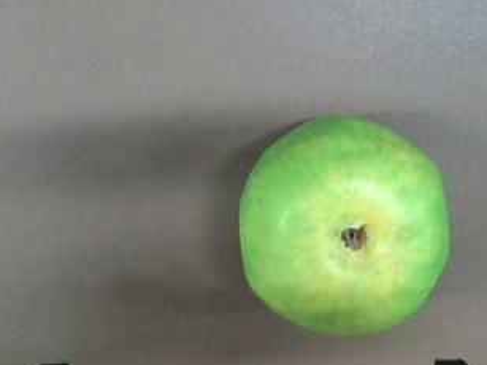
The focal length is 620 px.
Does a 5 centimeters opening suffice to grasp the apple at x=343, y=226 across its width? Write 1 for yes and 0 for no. 0
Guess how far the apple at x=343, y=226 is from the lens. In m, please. The camera is 0.199 meters from the apple at x=343, y=226.
